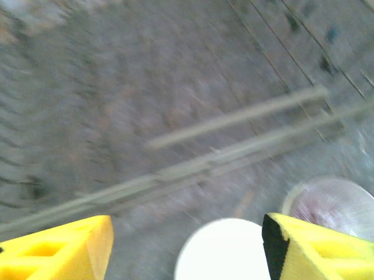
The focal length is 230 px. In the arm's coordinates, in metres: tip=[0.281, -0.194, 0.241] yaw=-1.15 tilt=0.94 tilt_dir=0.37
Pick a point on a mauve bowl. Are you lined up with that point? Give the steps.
Mauve bowl: pixel (333, 201)
Spot straight below the gripper: (178, 250)
Offset right in the image: about 0.213 m
Offset up in the image: about 0.059 m
Image right, in the arm's axes = (cos(yaw), sin(yaw)) = (cos(-1.15), sin(-1.15)) = (0.408, -0.913)
Image up, in the arm's axes = (-sin(yaw), cos(yaw)) = (0.913, 0.408)
Move = offset right * image right + offset up * image up = 0.213 * (0.408, -0.913) + 0.059 * (0.913, 0.408) = (0.141, -0.170) m
Target = tip + move = (0.281, -0.194) + (0.141, -0.170) = (0.422, -0.364) m
Length of the move = sqrt(0.141^2 + (-0.170)^2) = 0.221 m
Lined up (within 0.02 m)? 0.221 >= 0.02, so no
